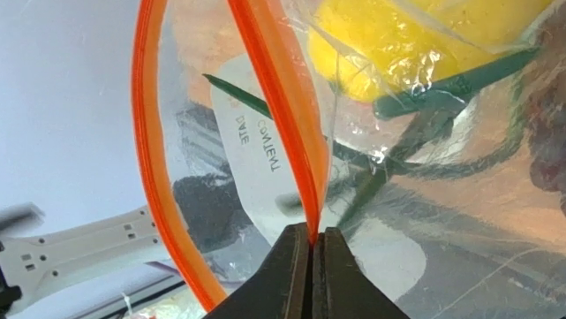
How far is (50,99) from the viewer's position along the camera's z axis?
869 mm

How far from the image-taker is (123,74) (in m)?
0.914

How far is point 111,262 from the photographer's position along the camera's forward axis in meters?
0.587

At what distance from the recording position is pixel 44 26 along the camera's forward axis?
0.834m

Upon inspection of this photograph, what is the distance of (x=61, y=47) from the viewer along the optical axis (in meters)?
0.855

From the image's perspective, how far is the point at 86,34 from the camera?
867 millimetres

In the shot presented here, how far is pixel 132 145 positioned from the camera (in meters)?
0.956

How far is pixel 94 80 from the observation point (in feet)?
2.934

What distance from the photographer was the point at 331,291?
0.316 ft

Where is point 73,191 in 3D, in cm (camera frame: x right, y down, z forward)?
(-33.5, 5.1, 93.0)
